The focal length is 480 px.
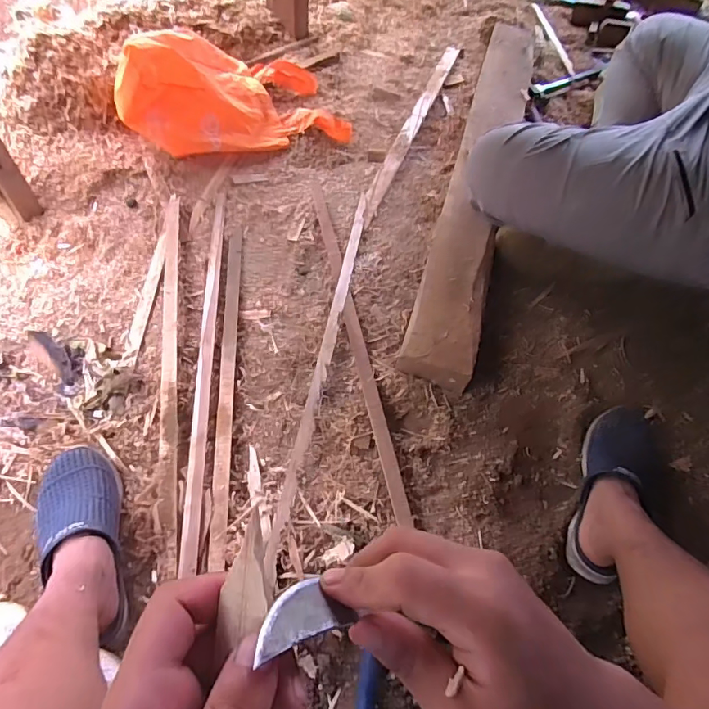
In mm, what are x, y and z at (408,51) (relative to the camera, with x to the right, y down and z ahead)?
(157, -875, 1389)

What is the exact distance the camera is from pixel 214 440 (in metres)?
0.74

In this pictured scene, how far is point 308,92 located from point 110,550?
1157 millimetres

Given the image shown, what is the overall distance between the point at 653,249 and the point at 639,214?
0.213 ft

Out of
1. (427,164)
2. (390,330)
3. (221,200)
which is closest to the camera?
(390,330)

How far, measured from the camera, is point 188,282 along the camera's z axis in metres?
0.91

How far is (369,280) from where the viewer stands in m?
0.92

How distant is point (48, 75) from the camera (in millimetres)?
987

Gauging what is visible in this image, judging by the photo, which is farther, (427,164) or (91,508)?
(427,164)

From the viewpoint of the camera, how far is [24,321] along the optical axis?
2.795ft

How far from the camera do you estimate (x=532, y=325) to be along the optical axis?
89.4 cm

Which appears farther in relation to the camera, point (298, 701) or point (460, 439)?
point (460, 439)

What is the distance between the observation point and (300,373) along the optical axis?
0.81m

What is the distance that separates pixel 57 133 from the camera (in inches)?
39.45

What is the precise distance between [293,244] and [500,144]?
1.384 ft

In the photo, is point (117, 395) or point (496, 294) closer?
point (117, 395)

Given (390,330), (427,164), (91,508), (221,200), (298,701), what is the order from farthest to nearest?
(427,164) → (221,200) → (390,330) → (91,508) → (298,701)

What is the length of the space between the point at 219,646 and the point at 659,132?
0.88 meters

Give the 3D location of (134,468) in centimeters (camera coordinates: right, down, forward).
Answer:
(-32.9, 17.1, 72.1)

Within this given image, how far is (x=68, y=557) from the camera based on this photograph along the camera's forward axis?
0.56 metres

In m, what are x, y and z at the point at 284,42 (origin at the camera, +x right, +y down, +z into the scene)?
(-0.192, -0.856, 1.319)

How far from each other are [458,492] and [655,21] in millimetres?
1011

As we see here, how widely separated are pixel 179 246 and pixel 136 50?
38.5cm
